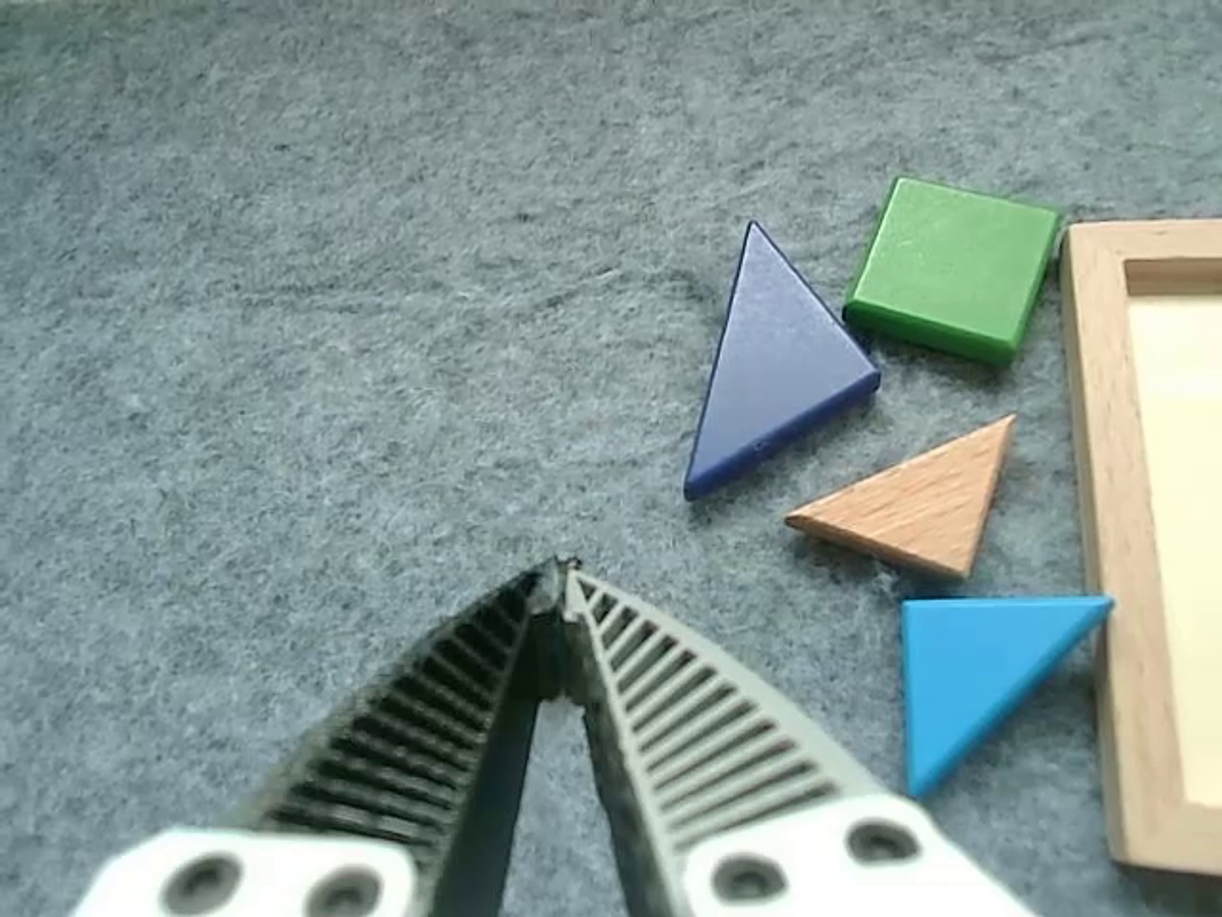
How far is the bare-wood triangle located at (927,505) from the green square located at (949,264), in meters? Straight line: 0.052 meters.
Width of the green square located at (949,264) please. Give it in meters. The green square located at (949,264): about 0.034 meters.
